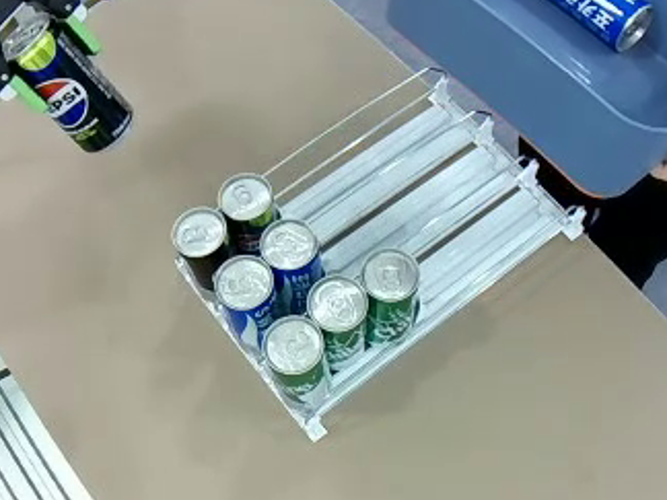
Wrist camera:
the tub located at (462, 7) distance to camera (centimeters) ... 55.7
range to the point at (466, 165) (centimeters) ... 84.2
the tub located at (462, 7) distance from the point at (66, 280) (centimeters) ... 52.5
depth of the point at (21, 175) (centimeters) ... 87.9
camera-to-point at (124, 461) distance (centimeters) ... 71.8
